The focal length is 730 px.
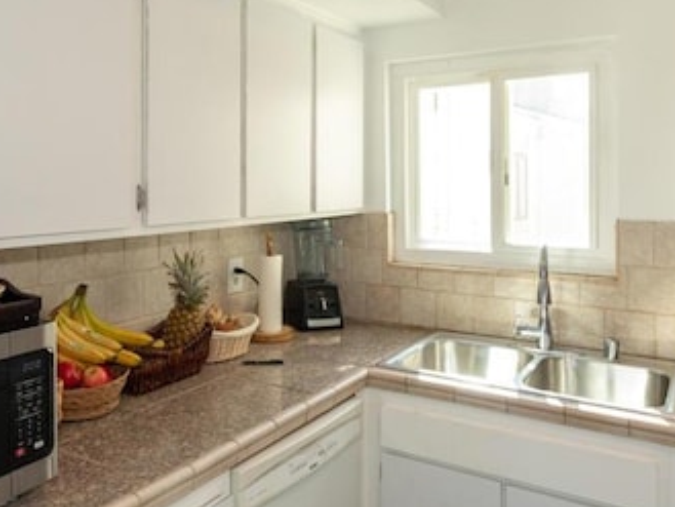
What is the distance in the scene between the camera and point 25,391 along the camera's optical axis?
121 cm

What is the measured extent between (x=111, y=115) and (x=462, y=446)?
1267 mm

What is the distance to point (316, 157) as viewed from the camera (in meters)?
2.54

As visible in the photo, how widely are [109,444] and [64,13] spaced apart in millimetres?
919

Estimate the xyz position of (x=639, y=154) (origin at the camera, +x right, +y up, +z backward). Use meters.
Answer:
(0.94, 0.30, -2.41)

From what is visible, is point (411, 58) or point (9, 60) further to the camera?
point (411, 58)

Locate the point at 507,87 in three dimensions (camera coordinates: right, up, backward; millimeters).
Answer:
(593, 577, -2686)

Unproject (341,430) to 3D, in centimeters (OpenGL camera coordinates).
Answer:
(1, -50, -202)

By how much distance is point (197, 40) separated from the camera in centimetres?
194

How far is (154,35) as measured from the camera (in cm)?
180

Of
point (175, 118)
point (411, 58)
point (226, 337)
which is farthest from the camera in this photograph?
point (411, 58)

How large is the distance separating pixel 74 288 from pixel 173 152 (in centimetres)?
47

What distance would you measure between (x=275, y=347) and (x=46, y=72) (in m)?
1.23

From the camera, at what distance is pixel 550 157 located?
104 inches

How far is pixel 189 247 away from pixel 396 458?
37.4 inches

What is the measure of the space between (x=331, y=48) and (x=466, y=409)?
135cm

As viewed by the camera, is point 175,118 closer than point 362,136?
Yes

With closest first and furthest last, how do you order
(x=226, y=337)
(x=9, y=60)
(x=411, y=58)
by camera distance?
1. (x=9, y=60)
2. (x=226, y=337)
3. (x=411, y=58)

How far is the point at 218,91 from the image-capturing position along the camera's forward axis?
204 cm

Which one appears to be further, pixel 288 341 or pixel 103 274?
pixel 288 341

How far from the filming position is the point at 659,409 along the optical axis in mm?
1890

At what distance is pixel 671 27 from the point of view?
234cm

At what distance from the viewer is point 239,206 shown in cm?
214
